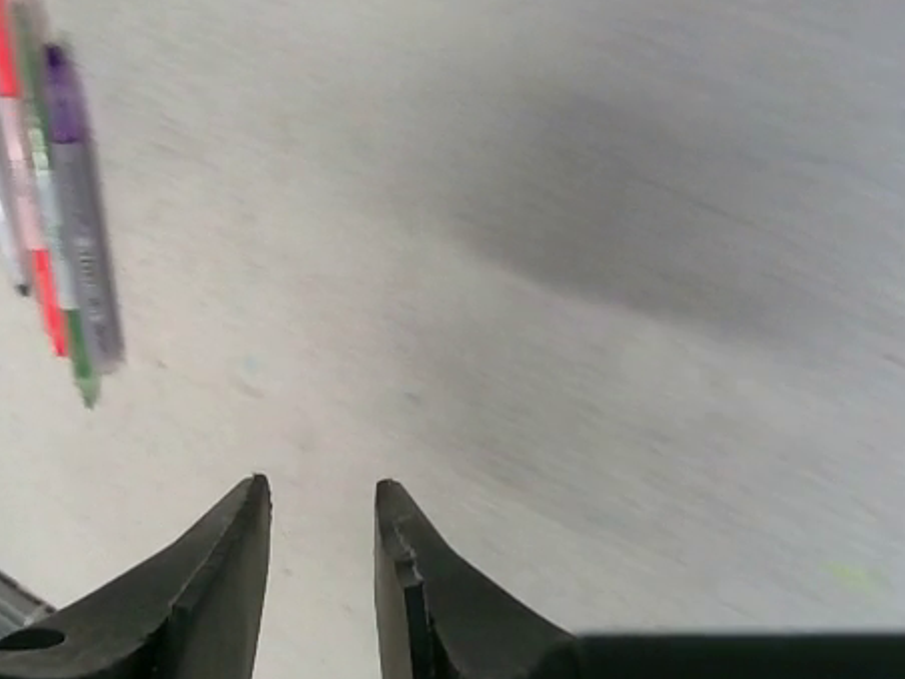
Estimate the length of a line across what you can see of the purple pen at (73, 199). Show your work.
Actual size ≈ 10.9 cm
Opposite edges: (48, 45), (101, 371)
Size in pixels = sqrt((101 - 48)^2 + (371 - 45)^2) = 330 px
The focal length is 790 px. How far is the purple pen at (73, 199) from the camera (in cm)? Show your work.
Depth = focal length * actual size / size in pixels = 790 * 10.9 / 330 = 26.1 cm
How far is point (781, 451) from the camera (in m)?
0.176
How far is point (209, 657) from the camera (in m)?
0.091
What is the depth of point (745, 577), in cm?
19.8
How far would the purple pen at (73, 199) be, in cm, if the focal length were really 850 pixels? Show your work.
Depth = focal length * actual size / size in pixels = 850 * 10.9 / 330 = 28.1 cm
